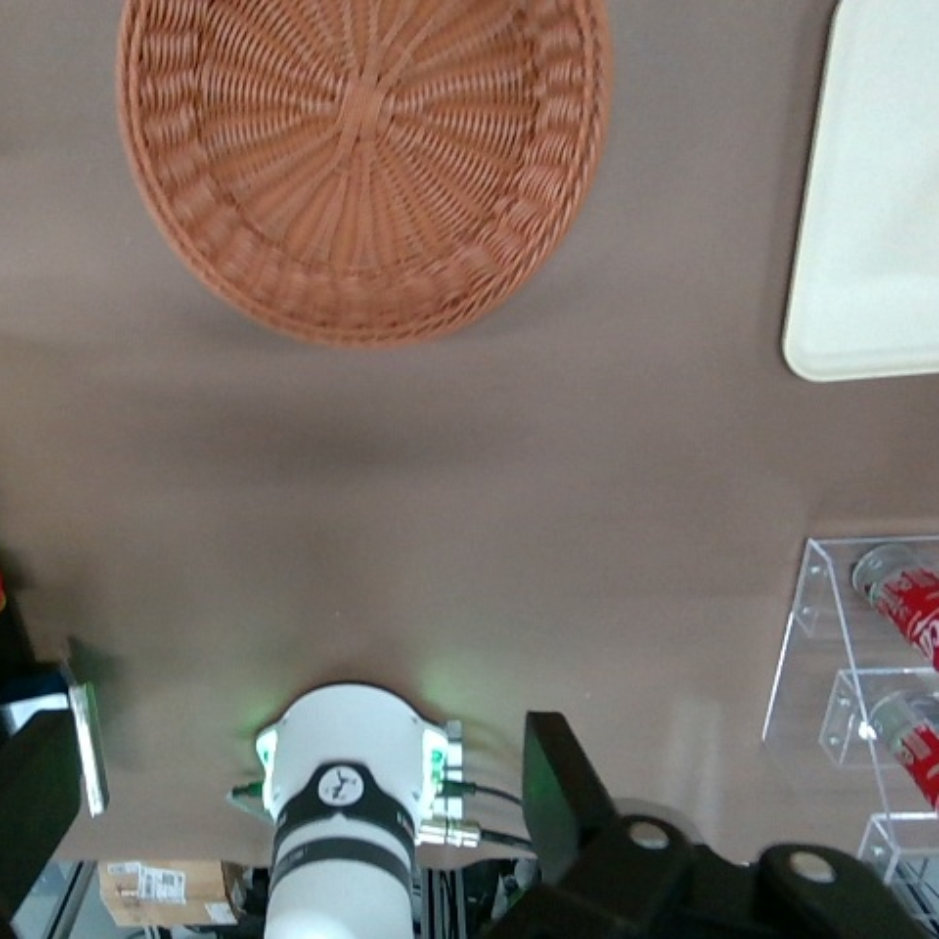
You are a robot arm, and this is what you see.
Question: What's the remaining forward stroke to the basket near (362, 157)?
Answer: The basket lies ahead of the gripper tips, along the gripper axis, by 14.9 inches.

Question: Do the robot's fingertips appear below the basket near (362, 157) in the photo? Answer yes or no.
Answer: Yes.

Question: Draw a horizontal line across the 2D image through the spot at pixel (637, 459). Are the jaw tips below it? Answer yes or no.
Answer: Yes.

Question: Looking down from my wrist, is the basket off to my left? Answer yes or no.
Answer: no

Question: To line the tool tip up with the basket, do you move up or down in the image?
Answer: Seen from the hand camera, aiming at the basket calls for a shift up.

